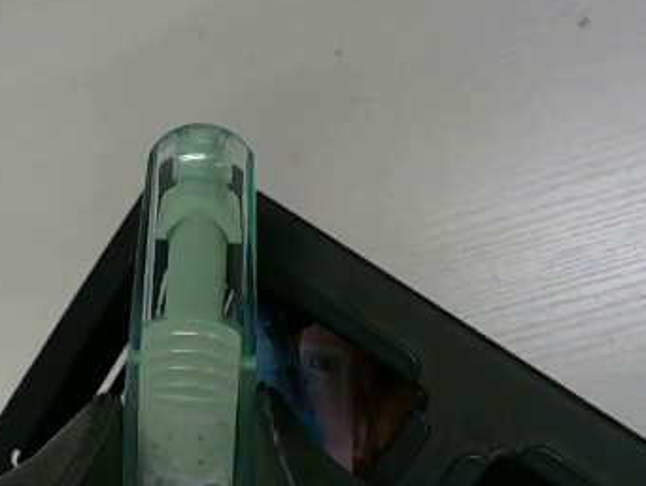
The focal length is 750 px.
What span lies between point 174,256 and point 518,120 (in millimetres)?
188

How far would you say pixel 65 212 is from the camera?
1.151ft

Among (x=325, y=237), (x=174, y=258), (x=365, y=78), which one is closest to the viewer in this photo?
(x=174, y=258)

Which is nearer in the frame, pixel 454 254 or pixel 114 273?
pixel 114 273

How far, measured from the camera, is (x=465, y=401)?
151 millimetres

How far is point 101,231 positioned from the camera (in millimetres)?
342

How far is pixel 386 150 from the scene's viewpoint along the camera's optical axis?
30.9 centimetres

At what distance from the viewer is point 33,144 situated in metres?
0.367

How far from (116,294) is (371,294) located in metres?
0.064

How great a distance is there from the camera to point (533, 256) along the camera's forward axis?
0.283 metres

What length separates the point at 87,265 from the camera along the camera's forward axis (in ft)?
1.114

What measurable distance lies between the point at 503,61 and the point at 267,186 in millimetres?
104

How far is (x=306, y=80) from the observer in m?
0.329

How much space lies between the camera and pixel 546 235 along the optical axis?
0.930ft

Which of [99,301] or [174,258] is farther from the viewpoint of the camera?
[99,301]

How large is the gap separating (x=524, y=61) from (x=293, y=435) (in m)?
0.228

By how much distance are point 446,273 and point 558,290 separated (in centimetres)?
3.9

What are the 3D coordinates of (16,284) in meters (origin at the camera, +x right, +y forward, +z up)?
(-0.150, 0.349, -0.020)

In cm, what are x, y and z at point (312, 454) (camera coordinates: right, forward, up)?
(-0.1, 10.4, -3.0)

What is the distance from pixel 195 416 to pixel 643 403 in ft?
0.583

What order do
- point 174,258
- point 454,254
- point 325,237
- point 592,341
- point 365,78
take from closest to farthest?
1. point 174,258
2. point 325,237
3. point 592,341
4. point 454,254
5. point 365,78

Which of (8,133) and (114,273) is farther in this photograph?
(8,133)

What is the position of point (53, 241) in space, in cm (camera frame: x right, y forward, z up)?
(-13.0, 34.9, 0.1)
